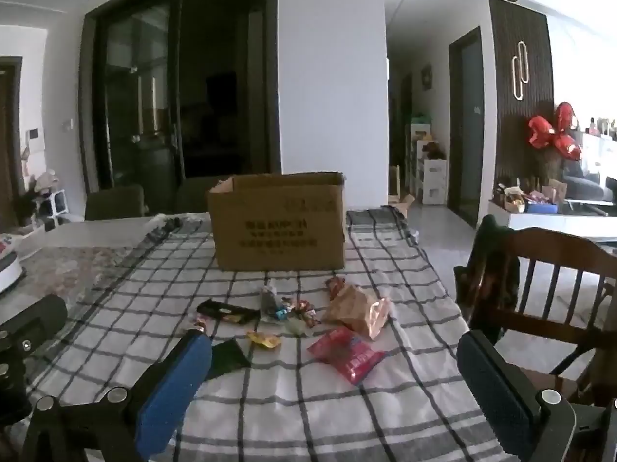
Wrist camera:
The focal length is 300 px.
> Which one would leave more free room on a small plate if set down on it, the pink-red packet near (342, 349) or the cardboard box near (269, 222)?
The pink-red packet.
> If the cardboard box near (269, 222) were set centered on the pink-red packet near (342, 349), would some of the pink-red packet near (342, 349) still show around it when seen from above?
No.
